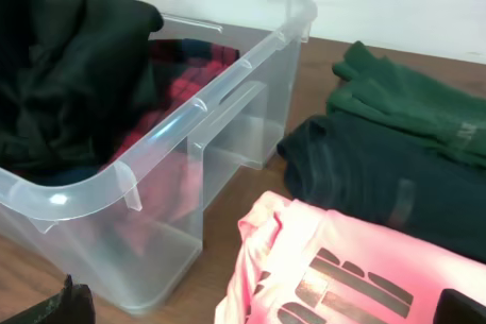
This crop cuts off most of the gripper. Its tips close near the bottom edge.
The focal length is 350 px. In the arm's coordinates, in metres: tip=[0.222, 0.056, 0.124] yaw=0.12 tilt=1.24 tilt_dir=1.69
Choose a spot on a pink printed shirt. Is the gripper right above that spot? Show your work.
Pink printed shirt: pixel (352, 297)
Where the gripper would land: below the image
Error right in the image ≈ 0.052 m
Error up in the image ≈ 0.060 m
Image right, in the arm's axes = (cos(yaw), sin(yaw)) = (cos(0.12), sin(0.12)) = (0.993, 0.120)
Image up, in the arm's axes = (-sin(yaw), cos(yaw)) = (-0.120, 0.993)
Move = error right × image right + error up × image up = 0.052 × (0.993, 0.120) + 0.060 × (-0.120, 0.993) = (0.044, 0.066) m
Target = tip + move = (0.222, 0.056) + (0.044, 0.066) = (0.266, 0.122) m
Length of the move = √(0.044² + 0.066²) = 0.079 m
Lined up (within 0.02 m)? 0.079 ≥ 0.02, so no
